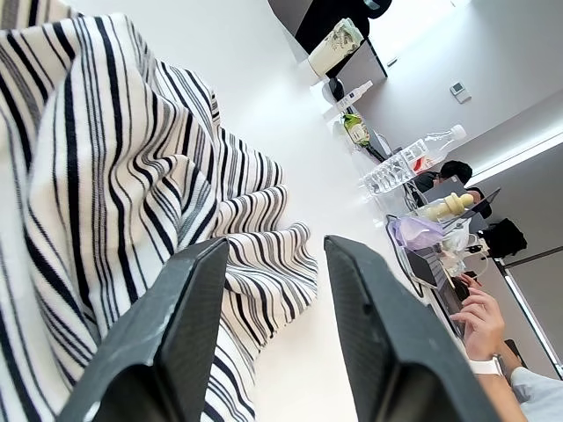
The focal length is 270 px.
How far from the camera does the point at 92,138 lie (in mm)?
124

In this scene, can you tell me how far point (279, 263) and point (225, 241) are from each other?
0.134 metres

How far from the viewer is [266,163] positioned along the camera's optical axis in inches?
11.22

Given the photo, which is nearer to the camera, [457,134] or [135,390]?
[135,390]

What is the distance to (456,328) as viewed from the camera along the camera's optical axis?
2.020 feet

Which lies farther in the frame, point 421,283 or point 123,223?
point 421,283

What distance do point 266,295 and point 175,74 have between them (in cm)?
19.6

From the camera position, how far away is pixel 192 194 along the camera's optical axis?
0.183 metres

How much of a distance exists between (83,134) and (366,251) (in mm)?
132

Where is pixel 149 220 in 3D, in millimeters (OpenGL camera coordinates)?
(-73, 3, -148)

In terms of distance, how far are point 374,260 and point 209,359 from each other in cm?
5.6

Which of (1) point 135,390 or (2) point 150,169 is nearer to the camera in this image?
(1) point 135,390

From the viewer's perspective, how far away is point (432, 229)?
0.632 m

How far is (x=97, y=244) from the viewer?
0.123m

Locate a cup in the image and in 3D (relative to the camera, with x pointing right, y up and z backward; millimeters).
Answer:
(333, 44), at (156, 531, -781)

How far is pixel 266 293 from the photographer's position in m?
0.190

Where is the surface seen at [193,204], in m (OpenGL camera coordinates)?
(-0.059, 0.015, -0.181)

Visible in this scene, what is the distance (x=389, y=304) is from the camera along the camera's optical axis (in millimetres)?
61
